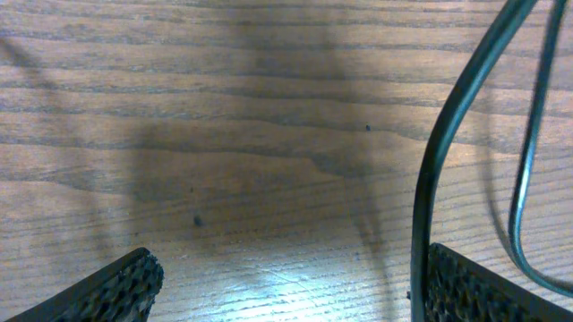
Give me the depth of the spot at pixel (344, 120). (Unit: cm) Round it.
14 cm

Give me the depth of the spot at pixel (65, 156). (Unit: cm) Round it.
12 cm

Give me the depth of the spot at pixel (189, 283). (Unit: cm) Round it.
12 cm

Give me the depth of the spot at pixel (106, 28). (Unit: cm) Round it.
13 cm

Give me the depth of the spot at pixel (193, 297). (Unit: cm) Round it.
12 cm

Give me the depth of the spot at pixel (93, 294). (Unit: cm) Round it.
7 cm

